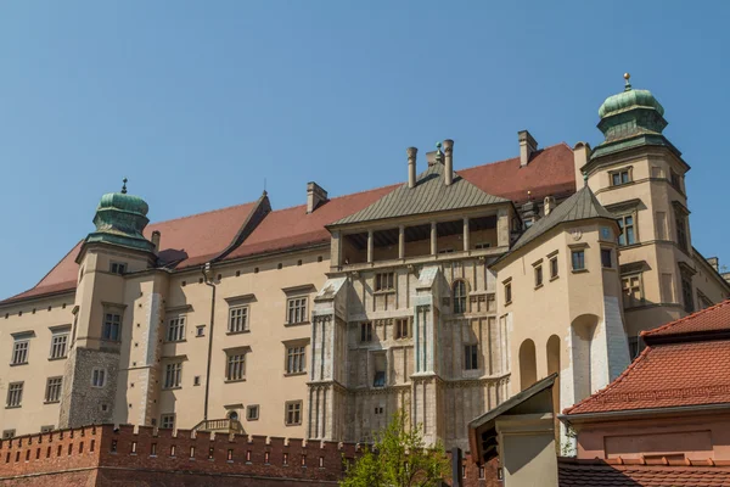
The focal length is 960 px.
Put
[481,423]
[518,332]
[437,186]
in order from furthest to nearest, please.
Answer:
[437,186] → [518,332] → [481,423]

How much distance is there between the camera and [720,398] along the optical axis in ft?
56.0

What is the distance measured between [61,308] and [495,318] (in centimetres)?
2664

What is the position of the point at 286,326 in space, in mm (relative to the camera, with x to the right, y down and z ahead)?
(-3919, 4162, 48125)

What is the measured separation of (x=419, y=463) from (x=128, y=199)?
30291mm

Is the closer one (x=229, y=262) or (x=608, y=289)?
(x=608, y=289)

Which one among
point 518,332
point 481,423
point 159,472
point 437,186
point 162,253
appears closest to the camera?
point 481,423

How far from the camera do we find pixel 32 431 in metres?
52.5

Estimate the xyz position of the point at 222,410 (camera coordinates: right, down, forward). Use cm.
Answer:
(-715, 837, 4819)

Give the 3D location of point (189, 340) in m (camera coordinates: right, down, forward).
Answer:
(-9.30, 5.12, 51.00)

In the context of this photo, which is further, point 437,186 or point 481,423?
point 437,186

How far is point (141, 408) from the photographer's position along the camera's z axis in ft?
163

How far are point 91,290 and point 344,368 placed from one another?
16395 mm

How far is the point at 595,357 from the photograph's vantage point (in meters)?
35.0

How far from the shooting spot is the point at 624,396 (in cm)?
1788

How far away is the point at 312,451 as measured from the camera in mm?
35219

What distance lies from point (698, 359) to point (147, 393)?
120 ft

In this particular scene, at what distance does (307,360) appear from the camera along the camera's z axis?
4656cm

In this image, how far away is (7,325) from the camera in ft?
186

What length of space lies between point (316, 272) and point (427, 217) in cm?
686

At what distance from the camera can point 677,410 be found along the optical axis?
677 inches

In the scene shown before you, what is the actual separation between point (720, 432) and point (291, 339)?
32163 millimetres

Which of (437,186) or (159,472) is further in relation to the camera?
(437,186)
